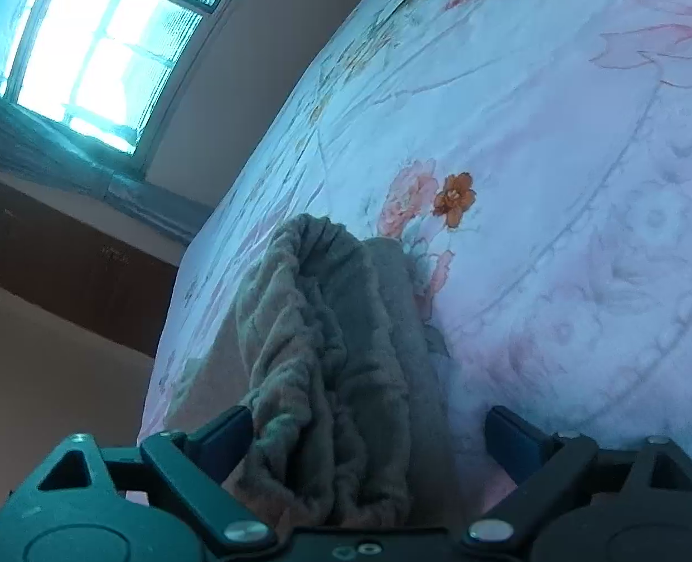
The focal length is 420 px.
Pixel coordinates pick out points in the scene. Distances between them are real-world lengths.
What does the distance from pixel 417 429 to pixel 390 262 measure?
72 millimetres

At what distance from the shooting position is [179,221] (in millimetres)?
1831

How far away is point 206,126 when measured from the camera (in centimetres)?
166.3

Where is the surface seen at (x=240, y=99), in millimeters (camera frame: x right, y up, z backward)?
(-448, 764, -1596)

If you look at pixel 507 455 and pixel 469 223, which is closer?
pixel 507 455

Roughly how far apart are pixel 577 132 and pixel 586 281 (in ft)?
0.21

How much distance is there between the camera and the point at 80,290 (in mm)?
2161

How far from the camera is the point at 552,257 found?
128mm

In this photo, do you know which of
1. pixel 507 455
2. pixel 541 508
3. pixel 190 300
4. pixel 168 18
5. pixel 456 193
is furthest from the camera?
pixel 168 18

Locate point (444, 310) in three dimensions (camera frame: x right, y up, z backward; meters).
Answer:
(0.039, -0.012, -0.161)

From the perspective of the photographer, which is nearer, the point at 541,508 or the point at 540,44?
the point at 541,508

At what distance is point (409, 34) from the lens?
39.9 centimetres

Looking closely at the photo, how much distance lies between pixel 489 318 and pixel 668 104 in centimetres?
10.5

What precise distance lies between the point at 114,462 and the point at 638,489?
0.11m

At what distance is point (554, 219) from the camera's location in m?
0.13

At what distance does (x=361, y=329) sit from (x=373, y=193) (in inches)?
6.06

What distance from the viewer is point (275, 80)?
155.4 centimetres

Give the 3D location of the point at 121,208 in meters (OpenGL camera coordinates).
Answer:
(-1.064, 0.358, -1.751)

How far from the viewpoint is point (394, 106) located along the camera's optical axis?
1.050 ft

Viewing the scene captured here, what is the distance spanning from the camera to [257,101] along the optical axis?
1608 mm

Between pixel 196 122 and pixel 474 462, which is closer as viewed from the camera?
pixel 474 462

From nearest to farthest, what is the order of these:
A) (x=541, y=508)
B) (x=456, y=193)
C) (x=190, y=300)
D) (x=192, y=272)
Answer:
1. (x=541, y=508)
2. (x=456, y=193)
3. (x=190, y=300)
4. (x=192, y=272)

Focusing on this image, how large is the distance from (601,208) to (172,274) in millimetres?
2281
